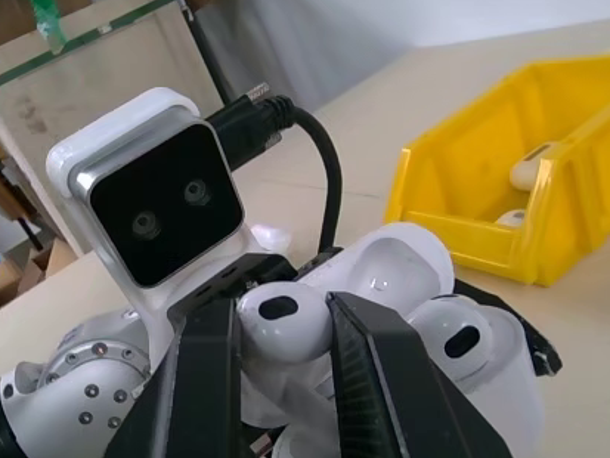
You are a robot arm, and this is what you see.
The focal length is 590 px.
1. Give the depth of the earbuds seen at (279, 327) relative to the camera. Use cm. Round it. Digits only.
10
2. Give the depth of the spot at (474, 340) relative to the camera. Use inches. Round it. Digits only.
4
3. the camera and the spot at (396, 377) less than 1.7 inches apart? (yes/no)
no
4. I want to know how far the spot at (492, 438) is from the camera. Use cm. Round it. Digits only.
7
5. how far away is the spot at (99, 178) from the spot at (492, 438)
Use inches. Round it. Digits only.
5
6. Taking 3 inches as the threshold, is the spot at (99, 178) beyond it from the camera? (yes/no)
yes
